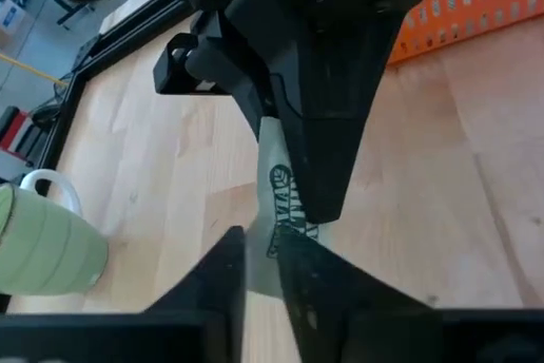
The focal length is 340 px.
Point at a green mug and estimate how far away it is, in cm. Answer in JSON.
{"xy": [32, 251], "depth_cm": 26.7}
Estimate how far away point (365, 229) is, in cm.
20.0
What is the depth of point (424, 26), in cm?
20.4
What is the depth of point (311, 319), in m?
0.075
